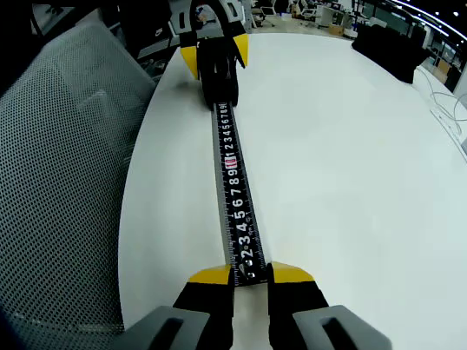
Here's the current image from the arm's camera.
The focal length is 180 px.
What would you say the width of the black numbered blade at column 245, row 254 is?
1. 24 millimeters
2. 13 millimeters
=> 1
How far does the black numbered blade at column 245, row 254 lie from the point of view of this shot?
1. 65 millimeters
2. 35 millimeters
3. 123 millimeters
4. 230 millimeters
=> 3
